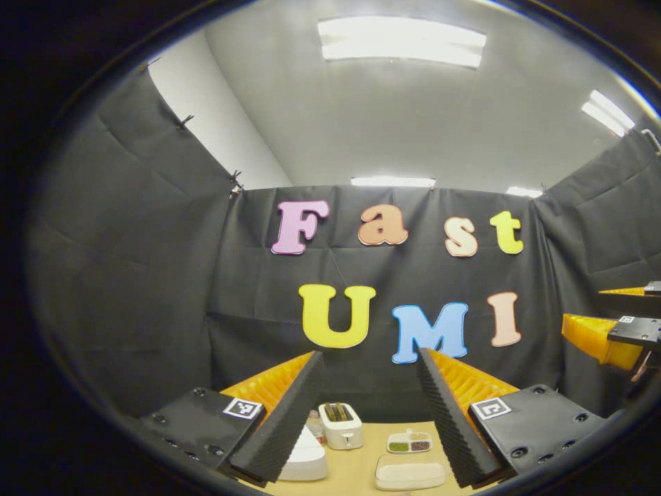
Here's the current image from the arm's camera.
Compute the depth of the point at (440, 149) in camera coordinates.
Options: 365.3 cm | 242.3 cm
242.3 cm
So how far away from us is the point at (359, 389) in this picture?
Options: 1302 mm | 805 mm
805 mm
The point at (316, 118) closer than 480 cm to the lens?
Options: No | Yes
Yes
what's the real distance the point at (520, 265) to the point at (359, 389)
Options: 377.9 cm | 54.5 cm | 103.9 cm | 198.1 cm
103.9 cm
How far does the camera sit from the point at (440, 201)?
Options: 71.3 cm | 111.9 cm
111.9 cm
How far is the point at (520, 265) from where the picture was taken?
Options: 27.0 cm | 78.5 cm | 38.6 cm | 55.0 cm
78.5 cm
